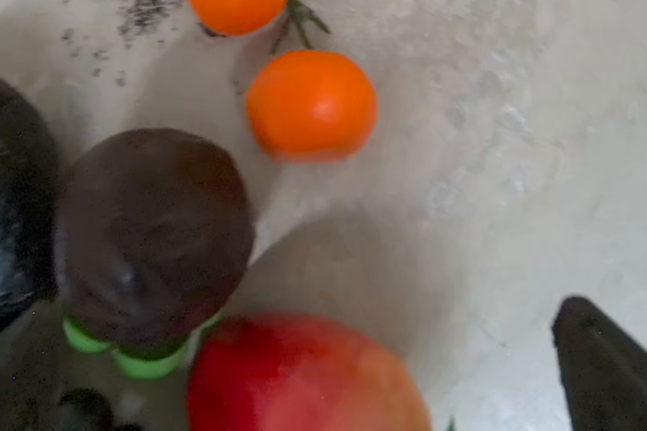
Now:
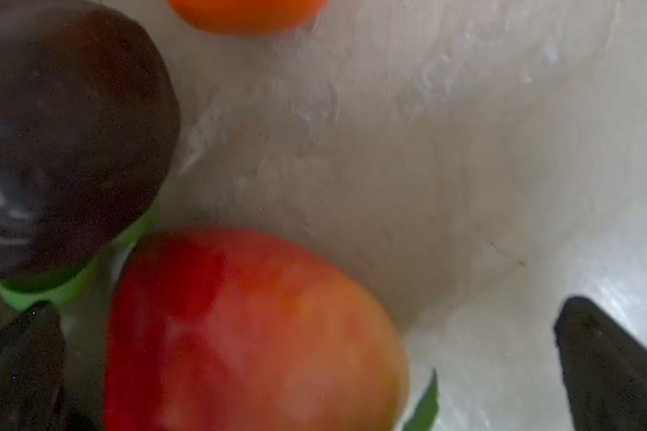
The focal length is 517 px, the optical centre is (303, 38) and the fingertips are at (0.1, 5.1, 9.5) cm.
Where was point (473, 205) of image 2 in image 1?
[466, 299]
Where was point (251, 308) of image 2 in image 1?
[322, 368]
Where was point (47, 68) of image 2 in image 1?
[188, 186]
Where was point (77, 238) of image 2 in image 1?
[192, 315]
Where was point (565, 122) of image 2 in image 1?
[530, 236]
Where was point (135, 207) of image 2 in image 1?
[226, 294]
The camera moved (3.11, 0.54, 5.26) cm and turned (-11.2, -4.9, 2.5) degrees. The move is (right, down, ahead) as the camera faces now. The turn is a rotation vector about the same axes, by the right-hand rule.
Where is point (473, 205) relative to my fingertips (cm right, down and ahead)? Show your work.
Same point in image 1: (466, 299)
Lens distortion: small
With the camera's turn undone = (466, 299) rotated by (11.2, 4.9, -2.5) degrees = (511, 180)
Disparity in x = 511 - 473 = 38 px
Pixels from centre = 511 - 303 = 208 px
Depth = (focal length * move right - pixels from centre * move ahead) / disparity = (517 * 3.11 - 208 * 5.26) / 38 = (1607.87 - 1094.08) / 38 = 513.79 / 38 = 13.5 cm
Right of the camera ≈ 4.4 cm
Down from the camera ≈ 4.0 cm
Offset = (right, down, depth) - fingertips = (4.4, 4.0, 13.5) - (0.1, 5.1, 9.5) = (4.3, -1.1, 4.0) cm
Between the fingers? no
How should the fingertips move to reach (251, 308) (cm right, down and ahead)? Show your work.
Same point in image 1: (322, 368)
Lens distortion: small
With the camera's turn undone = (322, 368) rotated by (11.2, 4.9, -2.5) degrees = (374, 240)
Disparity in x = 374 - 251 = 123 px
Pixels from centre = 374 - 303 = 71 px
Depth = (focal length * move right - pixels from centre * move ahead) / disparity = (517 * 3.11 - 71 * 5.26) / 123 = (1607.87 - 373.46) / 123 = 1234.41 / 123 = 10.0 cm
Right of the camera ≈ -1.0 cm
Down from the camera ≈ 4.9 cm
Offset = (right, down, depth) - fingertips = (-1.0, 4.9, 10.0) - (0.1, 5.1, 9.5) = (-1.1, -0.2, 0.5) cm
Between the fingers? maybe
